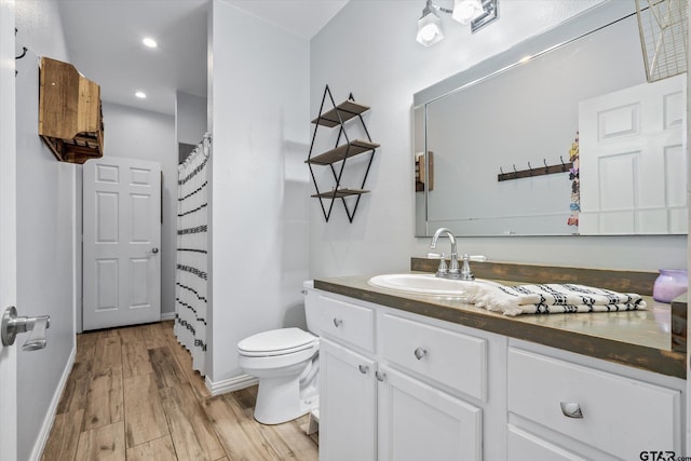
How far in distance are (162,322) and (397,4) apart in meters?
4.16

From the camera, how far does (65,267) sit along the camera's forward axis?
240cm

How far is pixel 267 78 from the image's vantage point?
2451mm

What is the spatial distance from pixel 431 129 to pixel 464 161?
26 cm

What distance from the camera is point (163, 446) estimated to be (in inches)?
64.3

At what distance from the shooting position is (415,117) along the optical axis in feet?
5.69

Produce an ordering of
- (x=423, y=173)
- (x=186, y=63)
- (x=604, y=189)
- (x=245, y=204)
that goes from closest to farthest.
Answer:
(x=604, y=189) → (x=423, y=173) → (x=245, y=204) → (x=186, y=63)

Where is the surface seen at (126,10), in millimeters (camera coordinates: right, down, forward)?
(-1606, -1618, 2389)

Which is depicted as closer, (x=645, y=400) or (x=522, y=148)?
(x=645, y=400)

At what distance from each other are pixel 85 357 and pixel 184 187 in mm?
1704

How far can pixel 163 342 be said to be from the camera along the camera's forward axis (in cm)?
325

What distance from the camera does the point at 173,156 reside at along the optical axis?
4.36 meters

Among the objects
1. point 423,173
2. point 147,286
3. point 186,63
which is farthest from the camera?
point 147,286

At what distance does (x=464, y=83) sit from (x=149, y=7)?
2335mm

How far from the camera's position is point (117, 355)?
2.89 metres

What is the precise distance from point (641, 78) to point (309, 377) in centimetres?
208

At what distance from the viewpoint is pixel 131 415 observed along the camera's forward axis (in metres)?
1.91

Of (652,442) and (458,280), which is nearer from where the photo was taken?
(652,442)

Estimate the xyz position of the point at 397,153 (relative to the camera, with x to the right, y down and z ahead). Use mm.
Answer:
(296, -433, 1836)

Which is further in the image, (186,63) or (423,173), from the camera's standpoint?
(186,63)

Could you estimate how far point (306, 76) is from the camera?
2.66 metres

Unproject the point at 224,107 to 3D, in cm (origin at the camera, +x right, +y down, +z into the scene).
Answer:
(-84, -85, 224)

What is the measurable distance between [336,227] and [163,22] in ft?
6.84
